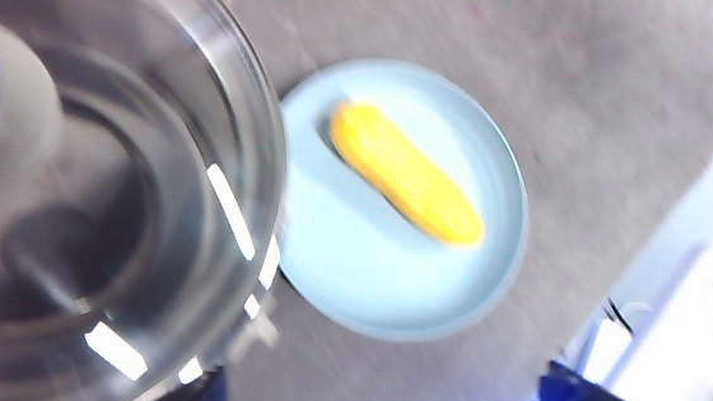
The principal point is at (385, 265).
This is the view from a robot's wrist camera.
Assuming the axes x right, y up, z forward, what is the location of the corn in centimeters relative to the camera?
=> [-1.1, 8.4, 39.0]
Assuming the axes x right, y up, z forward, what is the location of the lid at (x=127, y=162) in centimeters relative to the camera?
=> [-15.1, 6.1, 34.2]
